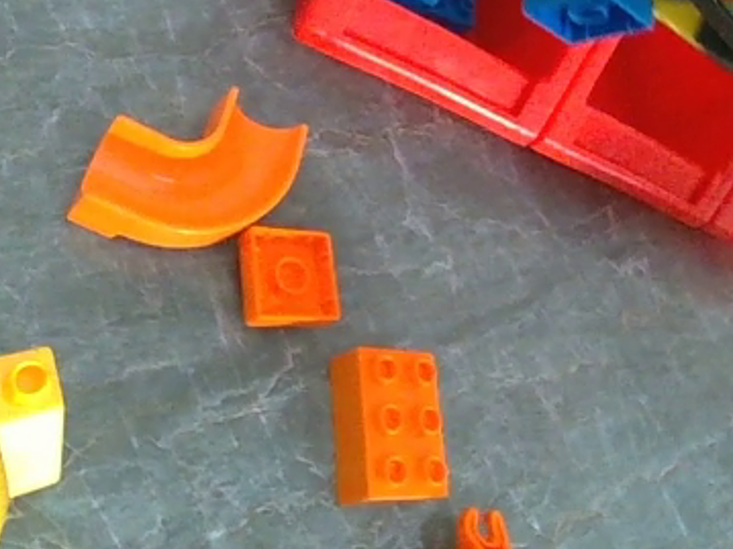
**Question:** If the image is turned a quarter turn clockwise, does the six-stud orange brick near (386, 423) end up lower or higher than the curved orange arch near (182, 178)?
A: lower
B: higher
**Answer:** A

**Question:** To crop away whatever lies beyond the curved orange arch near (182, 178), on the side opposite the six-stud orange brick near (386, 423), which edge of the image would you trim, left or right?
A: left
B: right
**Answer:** A

